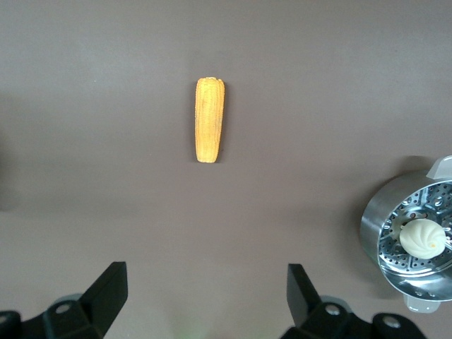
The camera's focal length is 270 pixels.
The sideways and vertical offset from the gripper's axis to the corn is 1.8 cm left and 14.1 cm up.
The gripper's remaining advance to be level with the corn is 33.6 cm.
